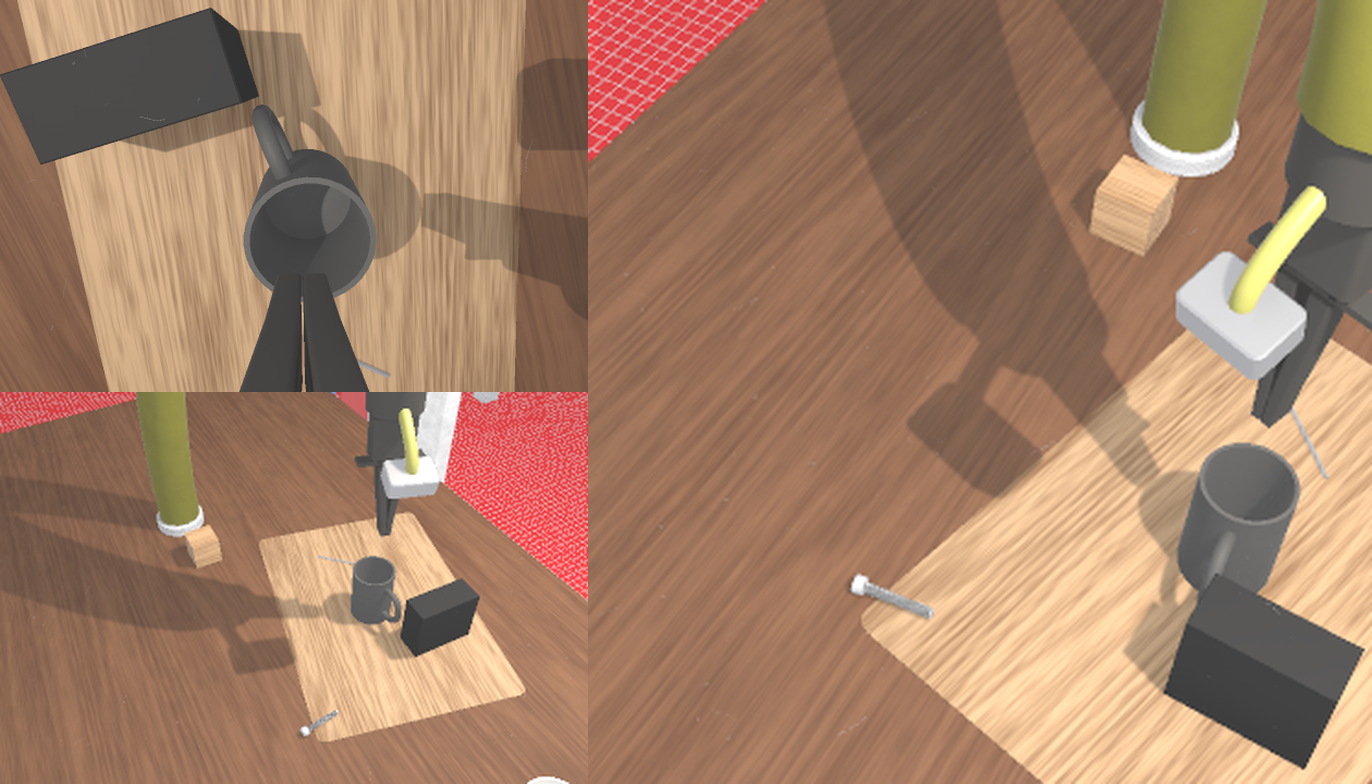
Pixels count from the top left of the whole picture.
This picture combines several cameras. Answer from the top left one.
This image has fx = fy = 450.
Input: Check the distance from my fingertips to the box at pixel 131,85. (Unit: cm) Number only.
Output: 13.2
